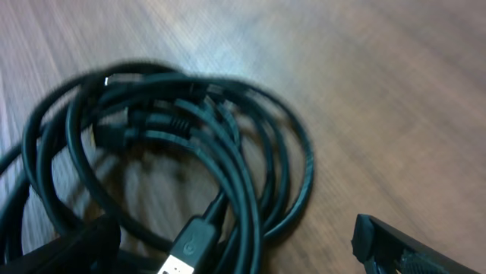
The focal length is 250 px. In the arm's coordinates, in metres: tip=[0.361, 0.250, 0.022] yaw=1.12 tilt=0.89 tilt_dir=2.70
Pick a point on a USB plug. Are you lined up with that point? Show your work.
USB plug: pixel (193, 247)
Spot straight below the gripper: (240, 229)
Gap right in the picture ≈ -0.018 m
Gap up in the picture ≈ -0.008 m
Picture right, in the arm's axes = (cos(yaw), sin(yaw)) = (cos(1.12), sin(1.12)) = (0.436, 0.900)
Picture up, in the arm's axes = (-sin(yaw), cos(yaw)) = (-0.900, 0.436)
Move = gap right * picture right + gap up * picture up = -0.018 * (0.436, 0.900) + (-0.008) * (-0.900, 0.436) = (-0.001, -0.020) m
New position = tip + move = (0.361, 0.250) + (-0.001, -0.020) = (0.360, 0.230) m
Distance to move = sqrt((-0.001)^2 + (-0.020)^2) = 0.02002 m
Lined up (within 0.02 m)? 0.02002 >= 0.02, so no
